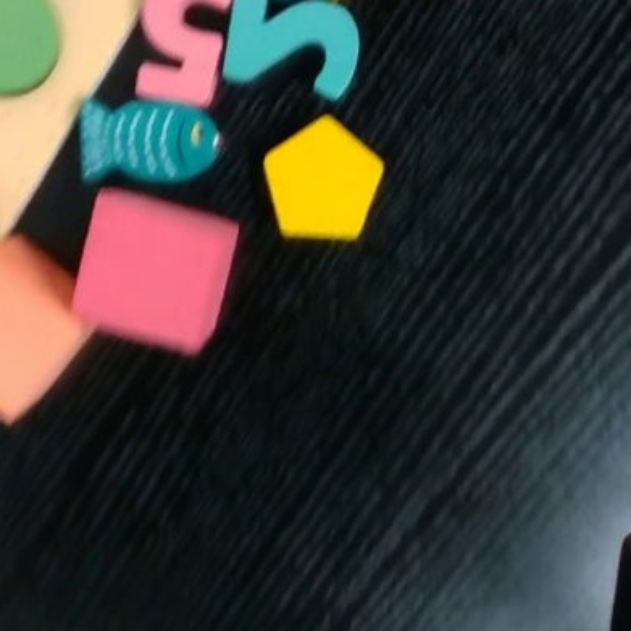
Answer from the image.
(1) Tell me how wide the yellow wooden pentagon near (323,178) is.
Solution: Approx. 3.2 centimetres.
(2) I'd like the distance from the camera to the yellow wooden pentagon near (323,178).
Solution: Approx. 27.3 centimetres.
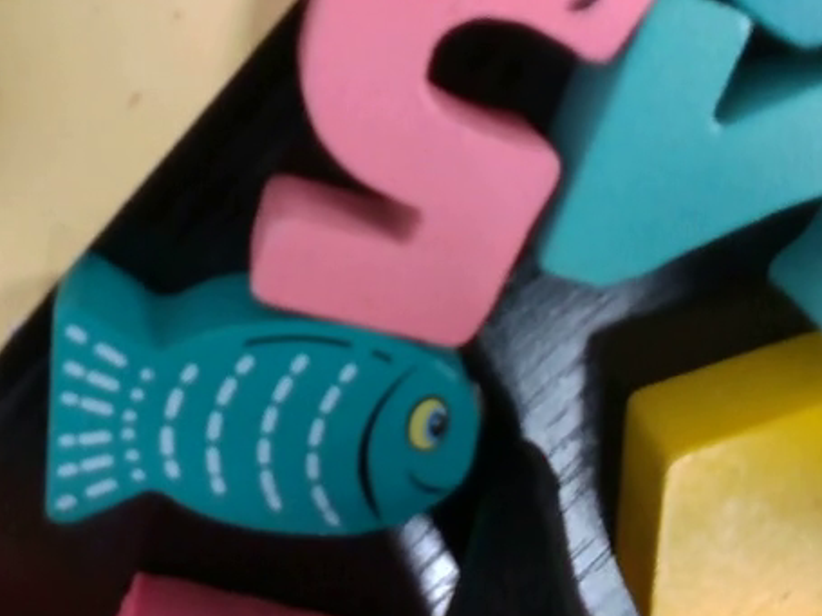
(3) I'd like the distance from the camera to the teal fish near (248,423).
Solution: Approx. 9.5 centimetres.
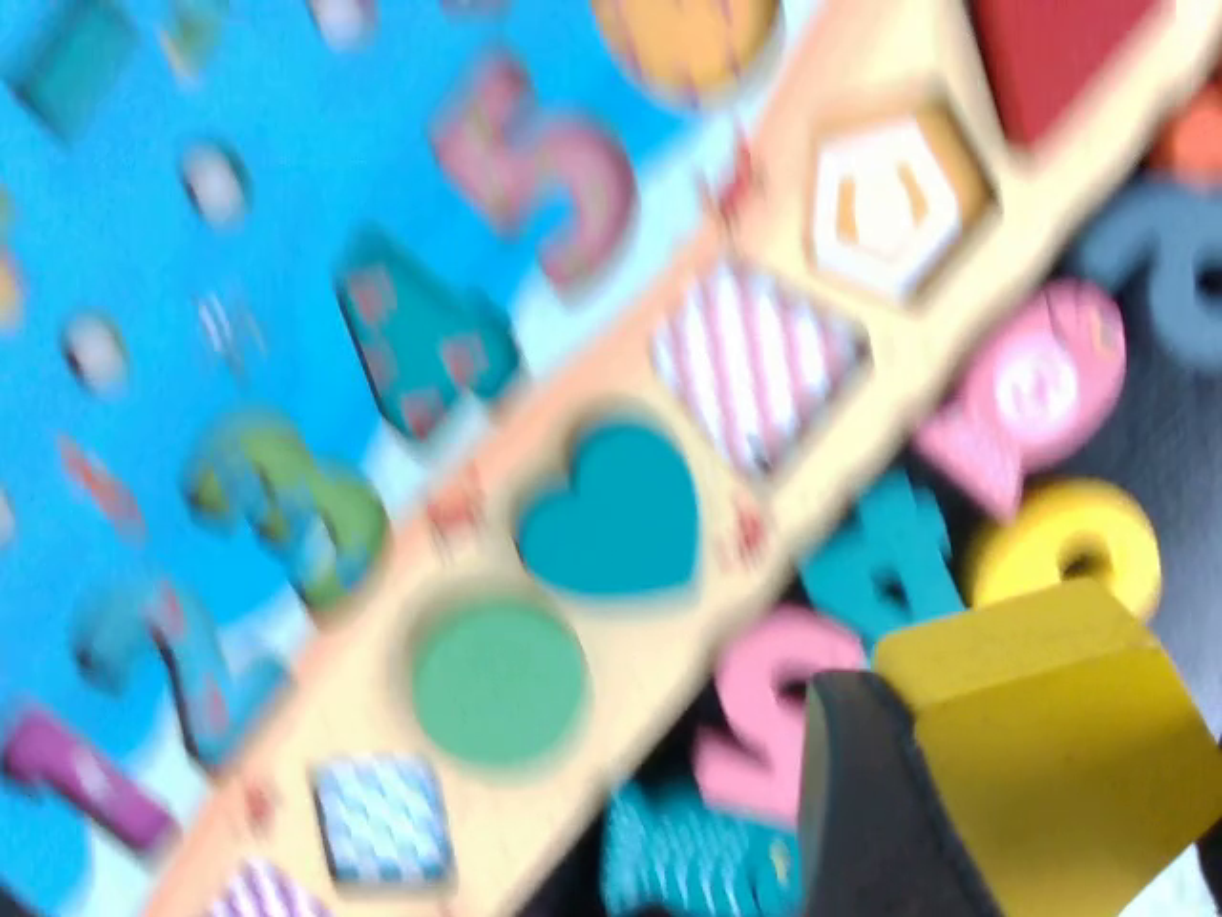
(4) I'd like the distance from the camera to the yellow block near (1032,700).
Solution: Approx. 10.3 centimetres.
